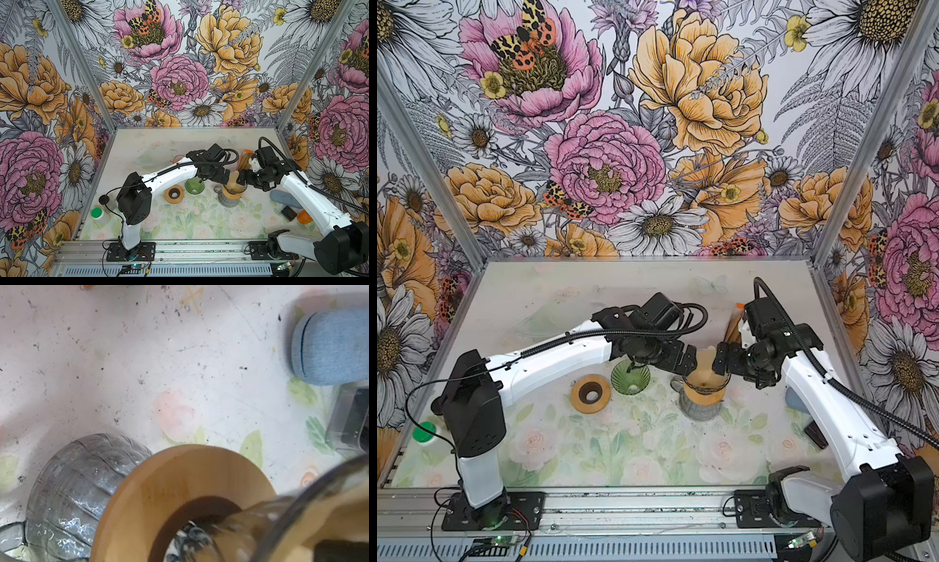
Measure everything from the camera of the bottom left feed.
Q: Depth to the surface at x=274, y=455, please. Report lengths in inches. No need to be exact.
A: ~14 in.
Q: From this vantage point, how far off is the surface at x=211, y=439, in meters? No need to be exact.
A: ~0.31 m.
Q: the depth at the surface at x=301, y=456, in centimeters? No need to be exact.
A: ~38 cm.
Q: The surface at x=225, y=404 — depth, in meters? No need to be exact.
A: ~0.32 m.
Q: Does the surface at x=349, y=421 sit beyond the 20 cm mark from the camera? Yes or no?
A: Yes.
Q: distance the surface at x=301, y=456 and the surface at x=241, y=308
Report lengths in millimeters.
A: ~144 mm.
